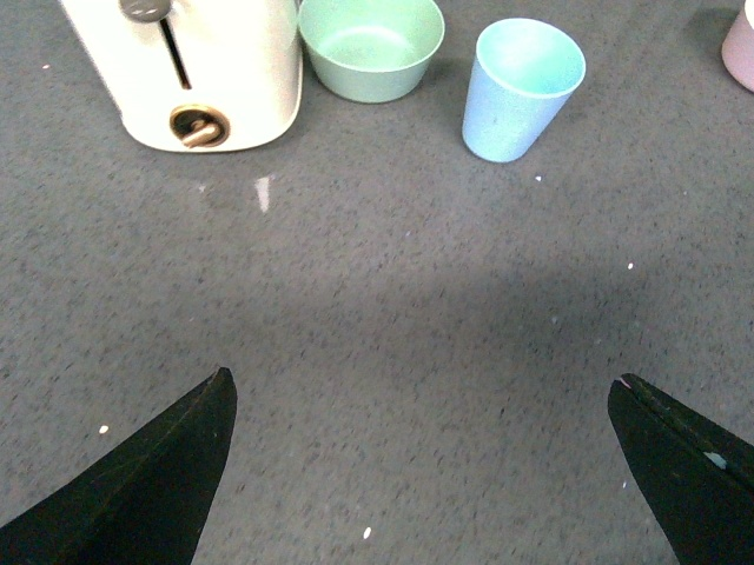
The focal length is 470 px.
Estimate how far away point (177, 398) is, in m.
0.283
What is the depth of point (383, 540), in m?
0.258
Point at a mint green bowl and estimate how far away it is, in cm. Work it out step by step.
Position in the image: (372, 47)
Edge pixels: (309, 51), (435, 51)
Apparent size = 435 - 309 = 126 px
Physical size ≈ 10.4 cm
Depth = focal length · physical size / apparent size = 470 · 10.4 / 126 = 38.8 cm
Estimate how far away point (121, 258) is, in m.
0.319
